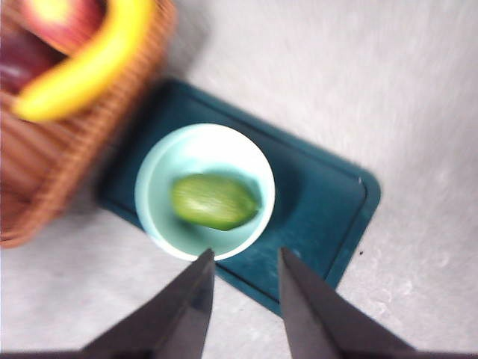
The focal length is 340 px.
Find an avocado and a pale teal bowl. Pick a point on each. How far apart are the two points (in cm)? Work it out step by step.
Avocado: at (216, 200), depth ≈ 29.2 cm
Pale teal bowl: at (149, 187), depth ≈ 30.5 cm
Gap across the image ≈ 6.2 cm
Depth gap = 30.5 − 29.2 = 1.3 cm
Distance = √(gap across the image² + depth gap²) = √(6.2² + 1.3²) = 6.3 cm
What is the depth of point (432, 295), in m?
0.304
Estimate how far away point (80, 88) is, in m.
0.334
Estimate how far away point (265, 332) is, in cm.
31.7
